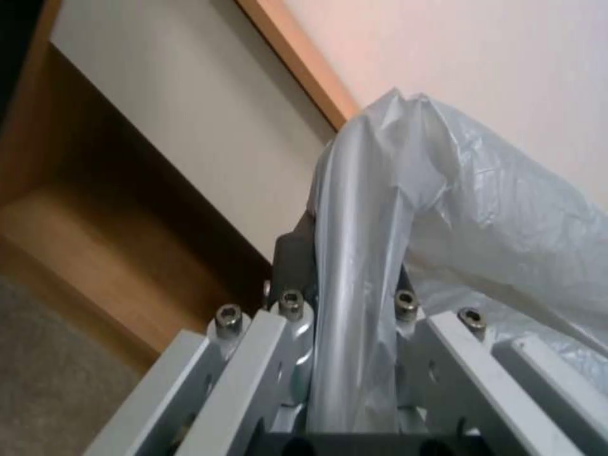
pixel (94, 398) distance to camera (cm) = 42.9
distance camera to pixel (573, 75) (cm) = 61.0
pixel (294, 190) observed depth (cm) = 34.5
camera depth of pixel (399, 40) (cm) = 59.9
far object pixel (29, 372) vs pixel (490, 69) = pixel (490, 69)
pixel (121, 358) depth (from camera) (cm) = 46.5
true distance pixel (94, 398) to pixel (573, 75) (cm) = 94.0
